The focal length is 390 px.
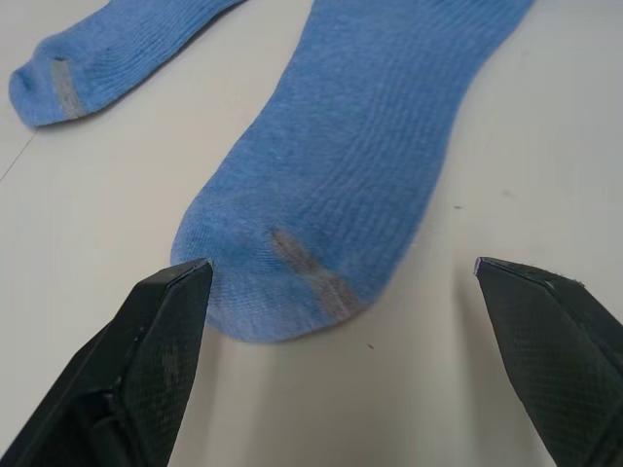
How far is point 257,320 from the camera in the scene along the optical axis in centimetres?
11.3

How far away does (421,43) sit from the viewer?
5.98 inches

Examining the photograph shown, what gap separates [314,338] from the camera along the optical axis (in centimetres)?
11.1

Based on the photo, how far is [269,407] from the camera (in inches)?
4.15

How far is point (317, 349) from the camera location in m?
0.11

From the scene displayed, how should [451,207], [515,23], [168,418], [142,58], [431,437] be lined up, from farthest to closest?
1. [142,58]
2. [515,23]
3. [451,207]
4. [431,437]
5. [168,418]

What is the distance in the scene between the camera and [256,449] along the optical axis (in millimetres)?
101

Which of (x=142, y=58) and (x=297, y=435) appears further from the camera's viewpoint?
(x=142, y=58)

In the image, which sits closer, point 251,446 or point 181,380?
point 181,380

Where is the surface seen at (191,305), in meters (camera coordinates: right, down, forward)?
(-0.027, 0.017, 0.087)

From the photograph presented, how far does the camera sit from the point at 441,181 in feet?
0.42

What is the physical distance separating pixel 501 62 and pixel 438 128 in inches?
1.74

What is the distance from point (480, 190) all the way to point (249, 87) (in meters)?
0.11

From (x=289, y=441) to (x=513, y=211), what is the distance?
3.73 inches

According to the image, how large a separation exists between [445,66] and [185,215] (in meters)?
0.11

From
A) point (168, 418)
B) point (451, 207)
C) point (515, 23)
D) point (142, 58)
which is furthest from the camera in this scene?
point (142, 58)

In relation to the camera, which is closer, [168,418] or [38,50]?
[168,418]

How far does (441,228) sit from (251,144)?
0.07 meters

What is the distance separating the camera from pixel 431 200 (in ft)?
0.41

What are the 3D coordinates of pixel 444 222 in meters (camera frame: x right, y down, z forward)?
(0.041, -0.003, 0.120)

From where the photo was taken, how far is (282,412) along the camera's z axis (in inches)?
4.11

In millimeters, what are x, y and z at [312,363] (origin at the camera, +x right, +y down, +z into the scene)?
(0, 37, 108)

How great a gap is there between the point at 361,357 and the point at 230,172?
7.9 cm
